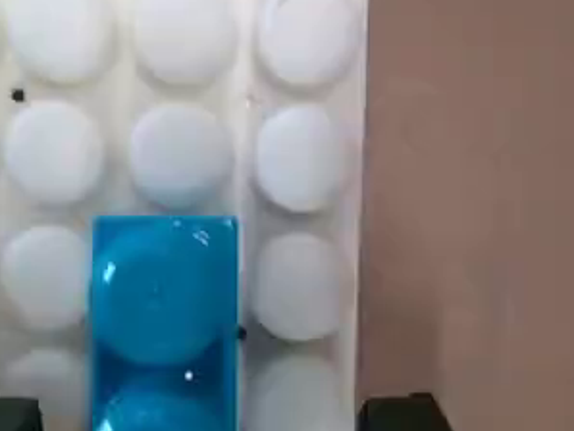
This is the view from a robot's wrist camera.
Is the surface at x=104, y=27 more remote from the camera than the surface at x=183, y=403? Format: JSON
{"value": true}
Along the viewing direction, how far away is the blue block @ x=160, y=422? Give it in meters. Format: JSON
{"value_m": 0.141}
How far into the scene is the surface at x=226, y=18, counting from the camera? Give it in meters. Format: JSON
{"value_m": 0.184}
